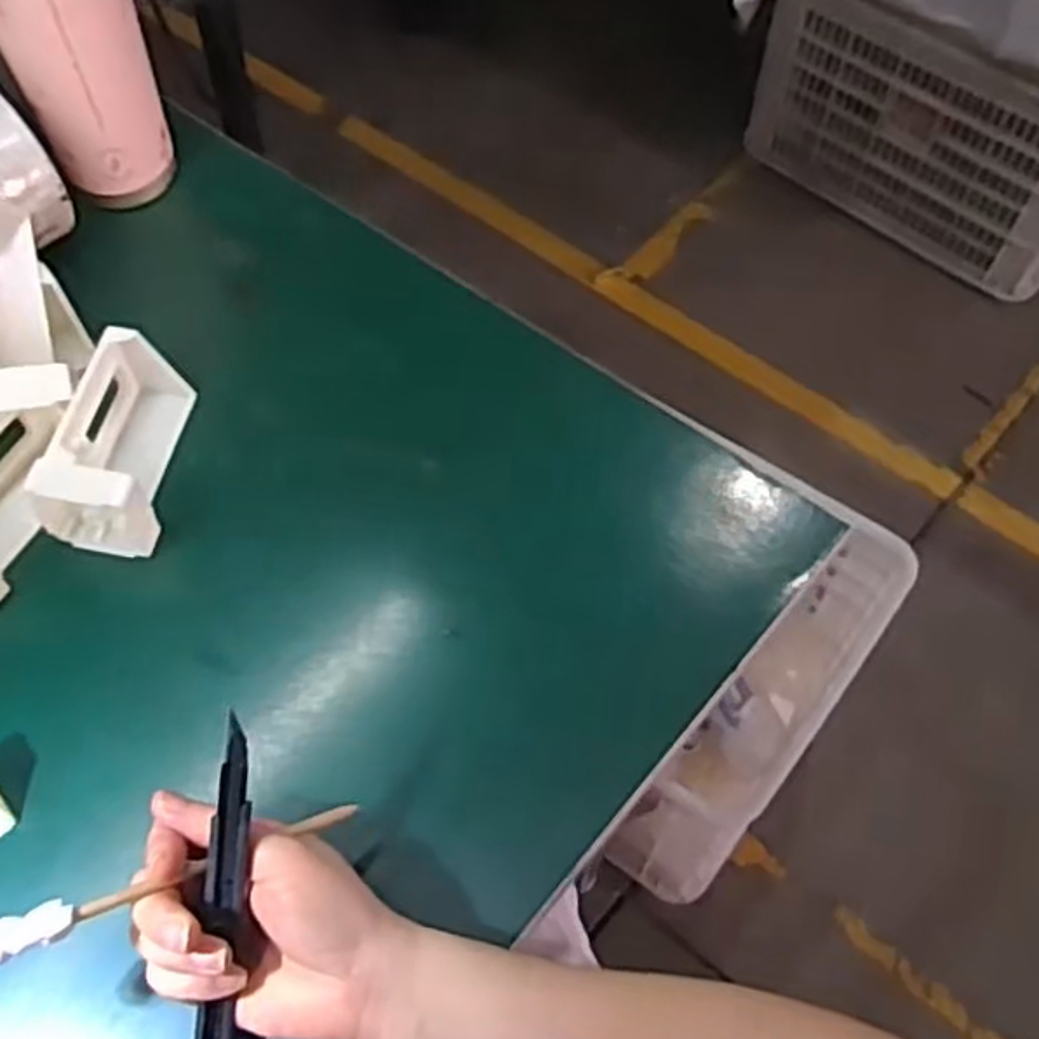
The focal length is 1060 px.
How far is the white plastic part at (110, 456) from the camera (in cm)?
55.9
